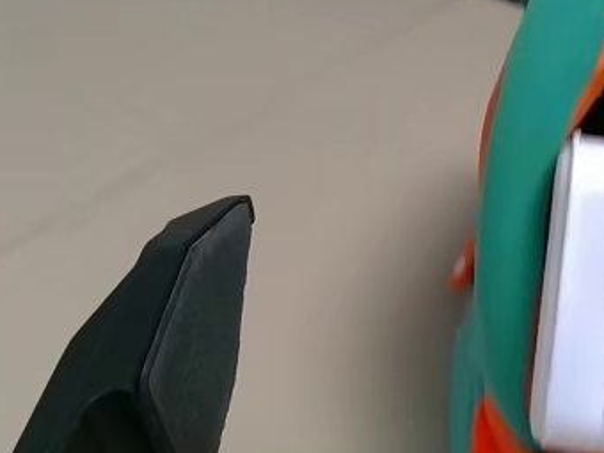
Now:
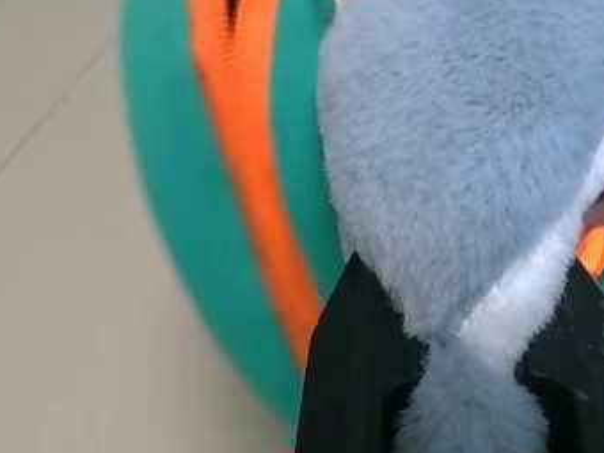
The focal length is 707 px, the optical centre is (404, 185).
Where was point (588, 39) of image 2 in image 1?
out of view
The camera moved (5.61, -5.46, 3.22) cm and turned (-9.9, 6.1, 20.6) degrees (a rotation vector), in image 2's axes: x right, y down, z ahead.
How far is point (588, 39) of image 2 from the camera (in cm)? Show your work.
Same point in image 1: out of view, so can't triangulate
Estimated depth ≈ 10.6 cm
